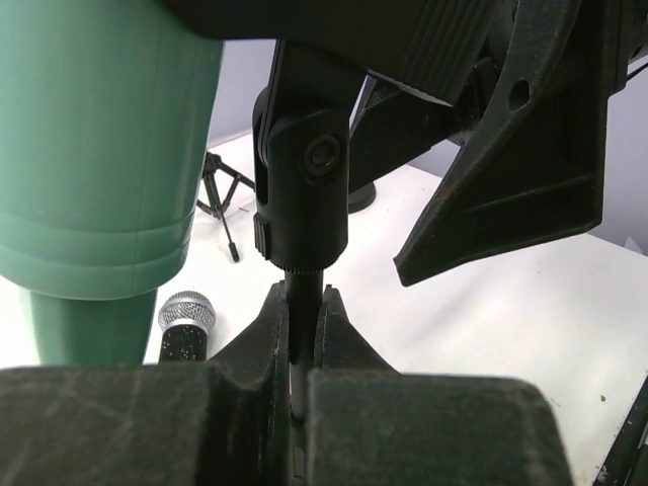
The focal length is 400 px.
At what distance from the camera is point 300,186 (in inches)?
3.56

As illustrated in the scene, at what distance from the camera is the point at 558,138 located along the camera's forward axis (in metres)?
0.14

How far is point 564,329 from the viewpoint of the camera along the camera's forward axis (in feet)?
1.22

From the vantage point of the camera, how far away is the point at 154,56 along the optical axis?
0.07 meters

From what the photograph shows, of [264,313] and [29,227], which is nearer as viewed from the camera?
[29,227]

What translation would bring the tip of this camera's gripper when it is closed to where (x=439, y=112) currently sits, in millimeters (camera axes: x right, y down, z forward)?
(73, -99, 85)

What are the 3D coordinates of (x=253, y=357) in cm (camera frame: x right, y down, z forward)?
(-1.5, 2.3, 8.3)

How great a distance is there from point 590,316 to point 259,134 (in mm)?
411

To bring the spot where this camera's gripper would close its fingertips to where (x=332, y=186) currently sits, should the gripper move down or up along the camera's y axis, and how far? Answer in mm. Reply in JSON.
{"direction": "up", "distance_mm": 33}

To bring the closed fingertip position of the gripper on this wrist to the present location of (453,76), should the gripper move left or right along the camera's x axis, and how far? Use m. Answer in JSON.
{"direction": "right", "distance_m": 0.034}

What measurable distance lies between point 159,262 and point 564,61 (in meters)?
0.13

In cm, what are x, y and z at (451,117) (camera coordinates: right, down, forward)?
(7.2, -7.6, 23.0)

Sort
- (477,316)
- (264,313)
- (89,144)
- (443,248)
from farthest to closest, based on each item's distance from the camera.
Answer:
(477,316), (443,248), (264,313), (89,144)

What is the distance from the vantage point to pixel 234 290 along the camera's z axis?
0.44 meters

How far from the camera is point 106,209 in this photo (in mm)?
77

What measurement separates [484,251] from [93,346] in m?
0.14

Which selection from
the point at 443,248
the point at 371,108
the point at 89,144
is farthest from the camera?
the point at 371,108

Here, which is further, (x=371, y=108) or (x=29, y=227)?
(x=371, y=108)

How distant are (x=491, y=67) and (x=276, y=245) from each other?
0.14m

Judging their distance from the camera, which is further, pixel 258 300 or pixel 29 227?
pixel 258 300

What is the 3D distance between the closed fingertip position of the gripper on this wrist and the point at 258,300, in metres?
0.29

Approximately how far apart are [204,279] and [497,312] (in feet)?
1.05

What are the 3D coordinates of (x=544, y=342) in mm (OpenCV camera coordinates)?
(200, 87, 362)

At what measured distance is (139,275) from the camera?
87 millimetres

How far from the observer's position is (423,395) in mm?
32

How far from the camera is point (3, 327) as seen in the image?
41.3cm
